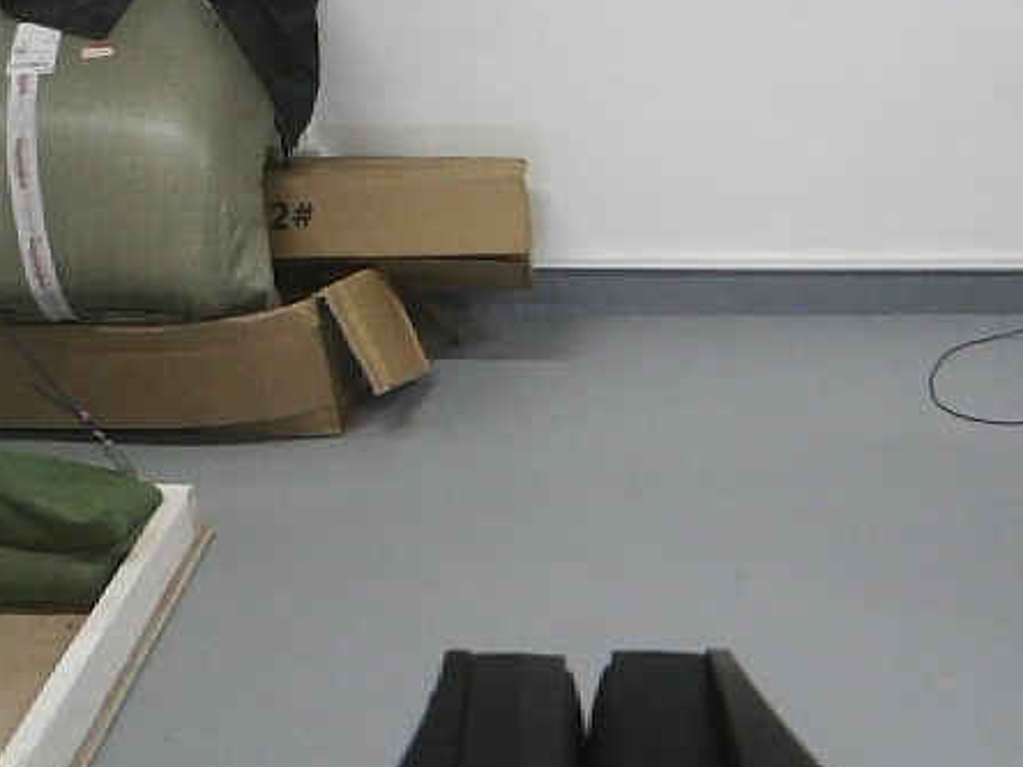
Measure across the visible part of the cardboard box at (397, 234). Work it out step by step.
True size: about 25.1 cm
Edges: (397, 283), (399, 159)
Apparent size = sqrt((399 - 397)^2 + (283 - 159)^2) = 124 px
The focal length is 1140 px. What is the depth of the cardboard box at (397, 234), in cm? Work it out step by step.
Depth = focal length * true size / apparent size = 1140 * 25.1 / 124 = 230.8 cm
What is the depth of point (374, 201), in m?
2.134
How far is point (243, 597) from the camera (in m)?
1.637
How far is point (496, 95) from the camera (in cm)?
230.4
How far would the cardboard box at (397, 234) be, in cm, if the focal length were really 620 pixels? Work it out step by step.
Depth = focal length * true size / apparent size = 620 * 25.1 / 124 = 125.5 cm
